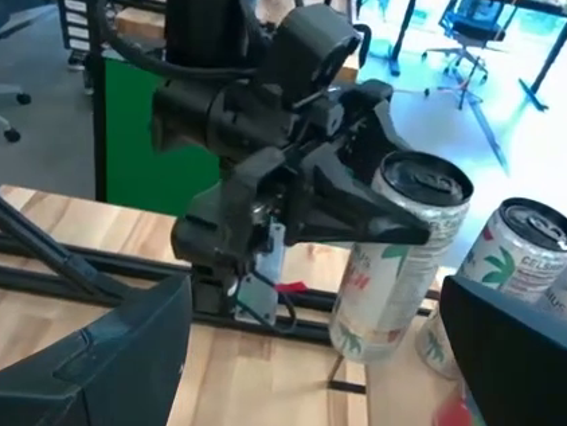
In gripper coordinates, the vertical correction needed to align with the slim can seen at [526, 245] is 0.056 m down.
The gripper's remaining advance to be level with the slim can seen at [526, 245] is 0.158 m.
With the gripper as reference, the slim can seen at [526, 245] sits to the right.
